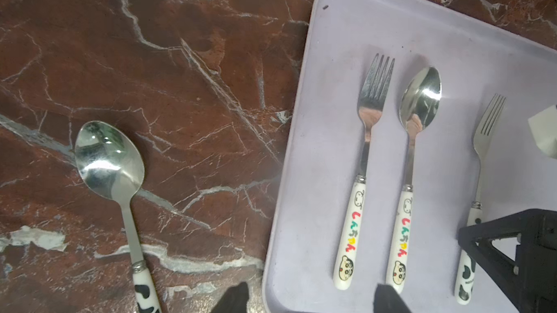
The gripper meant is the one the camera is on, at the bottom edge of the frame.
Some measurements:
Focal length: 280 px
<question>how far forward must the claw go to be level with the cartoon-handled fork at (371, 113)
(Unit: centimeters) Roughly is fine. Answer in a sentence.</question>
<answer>The remaining forward travel before the fingers are even with the cartoon-handled fork at (371, 113) is 16 centimeters.</answer>
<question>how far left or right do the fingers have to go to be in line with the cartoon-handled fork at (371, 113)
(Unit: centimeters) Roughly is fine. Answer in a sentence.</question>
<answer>The left/right gap between the gripper fingers and the cartoon-handled fork at (371, 113) measures 5 centimeters right.</answer>
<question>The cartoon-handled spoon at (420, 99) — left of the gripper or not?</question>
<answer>no</answer>
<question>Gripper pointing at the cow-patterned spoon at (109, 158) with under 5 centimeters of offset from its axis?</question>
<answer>no</answer>
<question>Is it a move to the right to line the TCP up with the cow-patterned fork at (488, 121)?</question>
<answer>yes</answer>
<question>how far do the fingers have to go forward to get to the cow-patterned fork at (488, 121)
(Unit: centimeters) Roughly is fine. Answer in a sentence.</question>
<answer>Along where the gripper points, the separation between its tips and the cow-patterned fork at (488, 121) is 18 centimeters.</answer>
